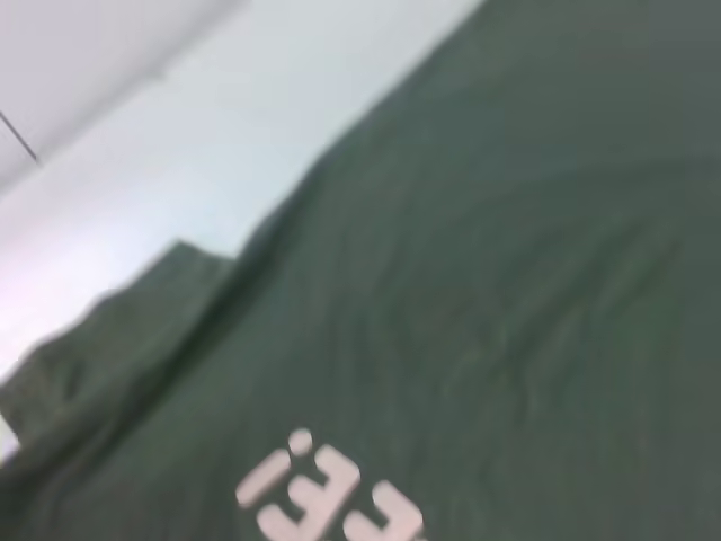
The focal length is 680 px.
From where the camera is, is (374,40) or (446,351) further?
(374,40)

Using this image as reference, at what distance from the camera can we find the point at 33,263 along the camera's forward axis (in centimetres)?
62.0

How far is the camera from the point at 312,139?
603 mm

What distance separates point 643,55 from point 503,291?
0.244m

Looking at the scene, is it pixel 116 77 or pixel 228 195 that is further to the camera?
pixel 116 77

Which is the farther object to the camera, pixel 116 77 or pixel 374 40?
pixel 116 77

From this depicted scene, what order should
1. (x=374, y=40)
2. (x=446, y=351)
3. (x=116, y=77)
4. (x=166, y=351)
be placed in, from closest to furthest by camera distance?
(x=446, y=351) < (x=166, y=351) < (x=374, y=40) < (x=116, y=77)

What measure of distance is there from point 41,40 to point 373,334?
546 mm

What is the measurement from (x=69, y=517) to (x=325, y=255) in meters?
0.230

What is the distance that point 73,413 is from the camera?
17.37 inches

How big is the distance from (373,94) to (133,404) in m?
0.340

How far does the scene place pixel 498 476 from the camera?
338 mm

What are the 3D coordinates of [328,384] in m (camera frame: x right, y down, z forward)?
(-0.023, 0.067, 0.411)

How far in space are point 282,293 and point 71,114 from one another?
45.6cm

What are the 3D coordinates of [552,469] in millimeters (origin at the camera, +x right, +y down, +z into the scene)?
(89, 94, 331)

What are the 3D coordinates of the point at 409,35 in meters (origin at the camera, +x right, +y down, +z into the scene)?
(0.041, -0.231, 0.666)

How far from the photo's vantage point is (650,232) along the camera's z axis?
41.1 cm

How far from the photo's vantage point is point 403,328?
1.380 ft

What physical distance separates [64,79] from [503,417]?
642 mm

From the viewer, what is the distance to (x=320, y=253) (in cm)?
49.3

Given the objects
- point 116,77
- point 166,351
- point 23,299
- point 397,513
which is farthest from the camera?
point 116,77

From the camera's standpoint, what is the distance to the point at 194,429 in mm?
423

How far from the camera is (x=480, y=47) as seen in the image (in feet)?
1.995
